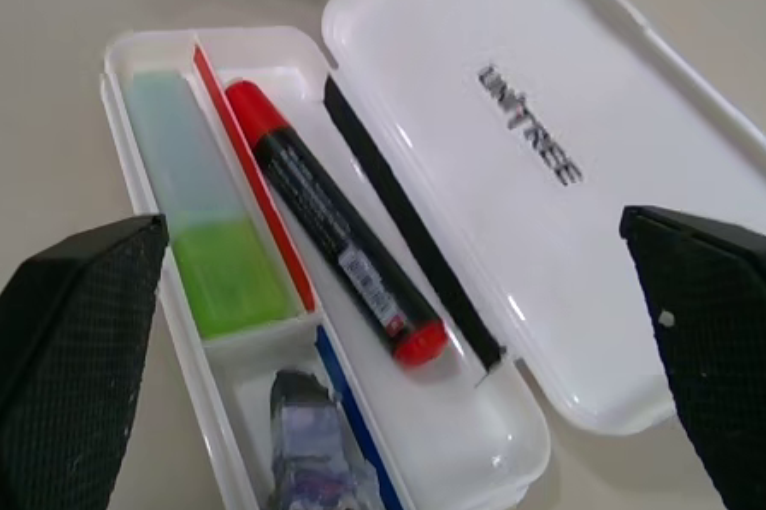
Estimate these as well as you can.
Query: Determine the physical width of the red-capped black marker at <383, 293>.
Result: 18 mm.
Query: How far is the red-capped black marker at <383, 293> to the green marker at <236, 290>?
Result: 48 mm.
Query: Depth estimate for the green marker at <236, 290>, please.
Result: 212 mm.
